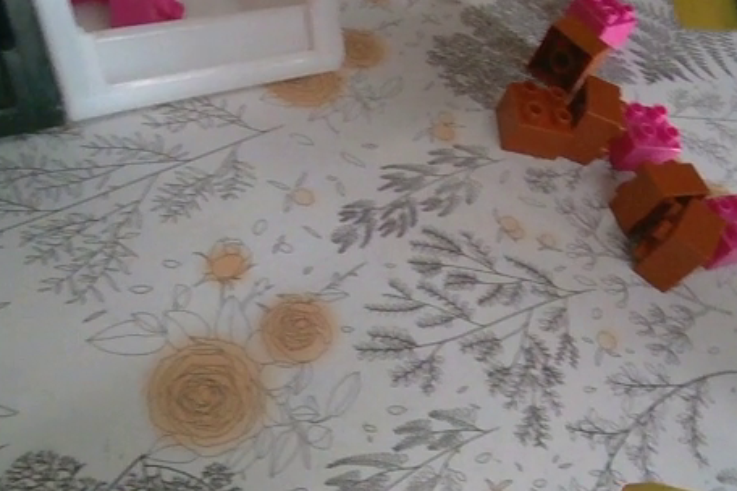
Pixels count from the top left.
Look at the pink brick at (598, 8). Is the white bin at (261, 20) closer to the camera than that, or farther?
Closer.
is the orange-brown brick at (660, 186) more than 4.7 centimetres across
No.
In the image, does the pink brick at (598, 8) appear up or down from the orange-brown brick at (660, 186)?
Up.
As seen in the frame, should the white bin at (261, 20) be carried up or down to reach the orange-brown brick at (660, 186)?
Down.
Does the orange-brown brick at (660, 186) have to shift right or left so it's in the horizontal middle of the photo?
Left.
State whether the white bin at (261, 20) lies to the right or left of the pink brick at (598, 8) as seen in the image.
Left.
